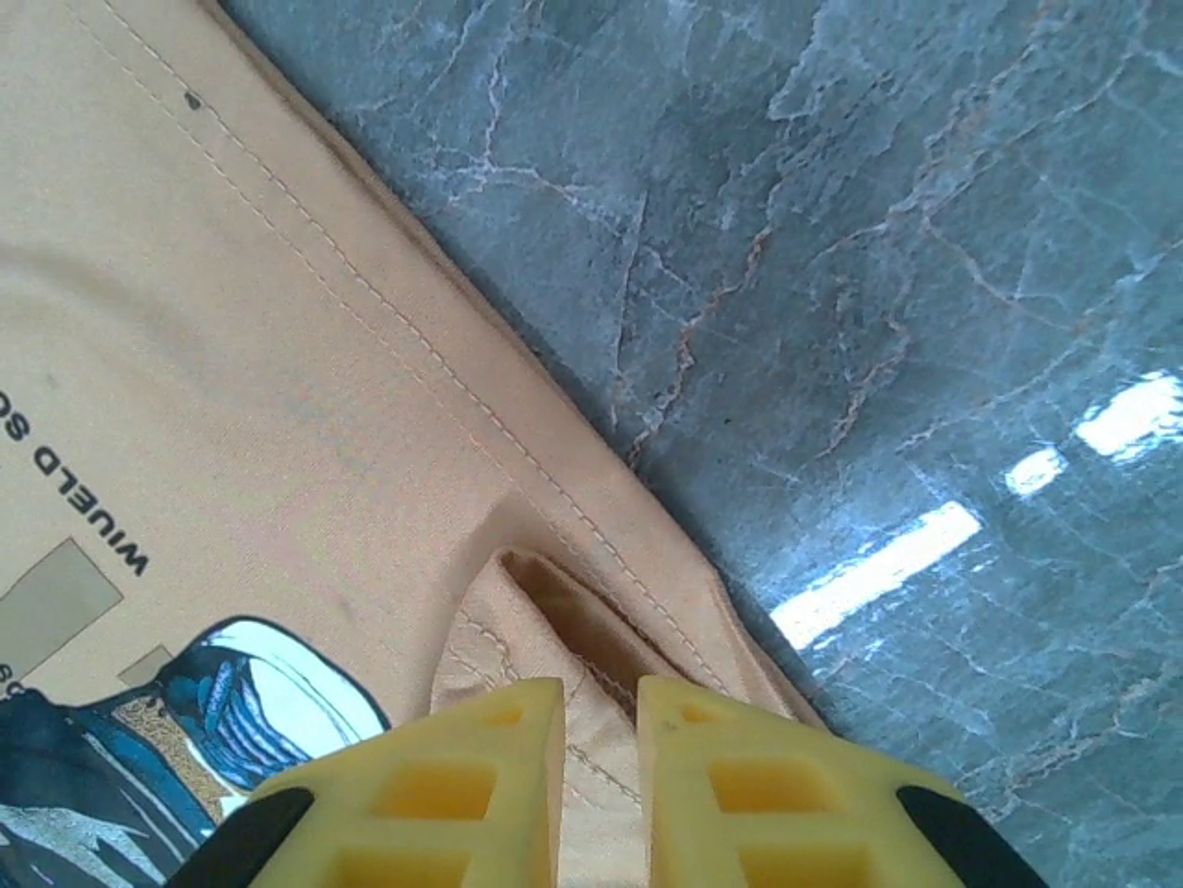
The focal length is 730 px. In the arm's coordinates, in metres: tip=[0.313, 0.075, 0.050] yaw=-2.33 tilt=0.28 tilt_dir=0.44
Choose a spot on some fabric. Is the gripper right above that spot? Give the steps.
Fabric: at (315, 513)
Spot straight below the gripper: (650, 581)
Gap right in the image ≈ -0.064 m
Gap up in the image ≈ 0.006 m
Image right, in the arm's axes = (cos(yaw), sin(yaw)) = (cos(-2.33), sin(-2.33)) = (-0.688, -0.725)
Image up, in the arm's axes = (-sin(yaw), cos(yaw)) = (0.725, -0.688)
Move = gap right × image right + gap up × image up = -0.064 × (-0.688, -0.725) + 0.006 × (0.725, -0.688) = (0.048, 0.042) m
Goal = tip + move = (0.313, 0.075) + (0.048, 0.042) = (0.361, 0.117) m
Distance to move = √(0.048² + 0.042²) = 0.064 m
Lined up (within 0.02 m)? 0.064 ≥ 0.02, so no
